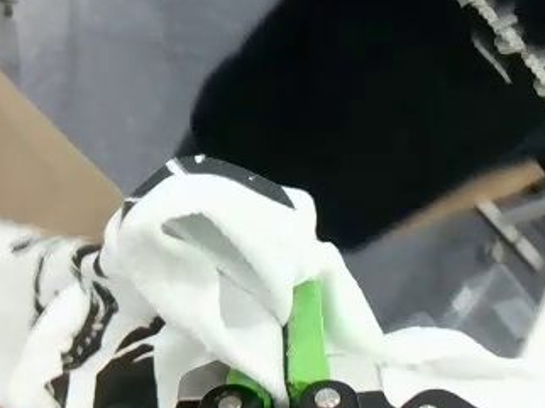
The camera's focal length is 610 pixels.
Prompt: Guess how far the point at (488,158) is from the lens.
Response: 58.5 cm

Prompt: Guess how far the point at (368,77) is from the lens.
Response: 61.3 cm

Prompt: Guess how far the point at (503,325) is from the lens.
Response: 205.8 cm

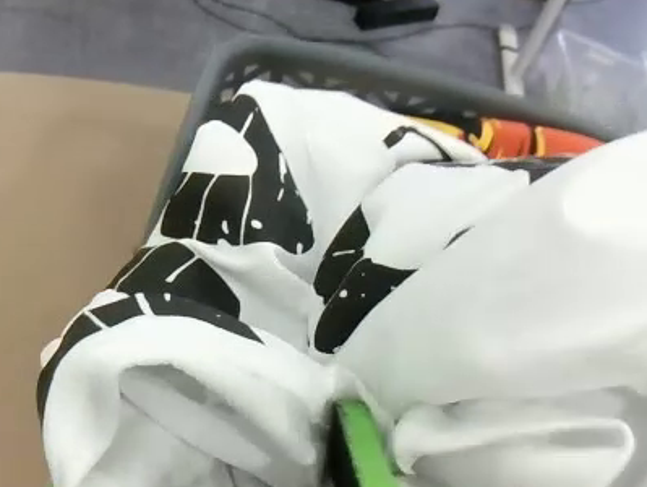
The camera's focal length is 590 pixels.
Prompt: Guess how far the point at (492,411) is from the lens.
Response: 10.4 cm

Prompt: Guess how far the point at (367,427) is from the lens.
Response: 11.2 cm

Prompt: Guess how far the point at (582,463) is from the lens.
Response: 9.4 cm

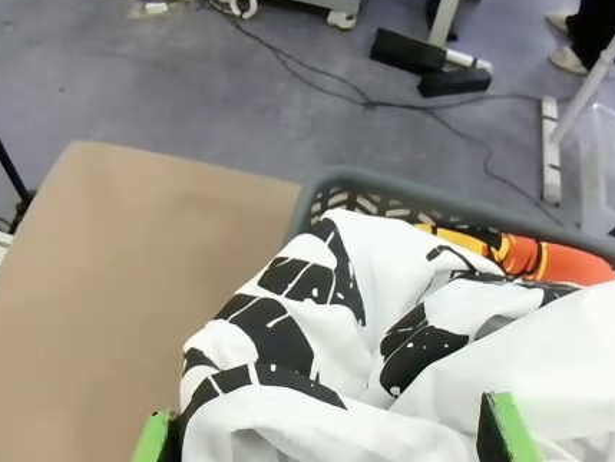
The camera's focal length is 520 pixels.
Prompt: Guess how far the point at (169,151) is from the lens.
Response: 155.4 cm

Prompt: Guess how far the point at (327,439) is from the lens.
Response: 11.3 cm

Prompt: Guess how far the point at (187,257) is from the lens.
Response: 39.8 cm

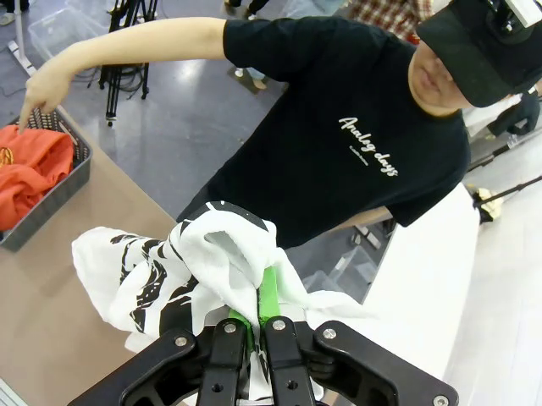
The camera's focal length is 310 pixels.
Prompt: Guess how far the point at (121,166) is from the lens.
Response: 156.5 cm

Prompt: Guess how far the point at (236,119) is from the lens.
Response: 203.8 cm

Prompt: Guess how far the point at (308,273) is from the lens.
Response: 189.7 cm

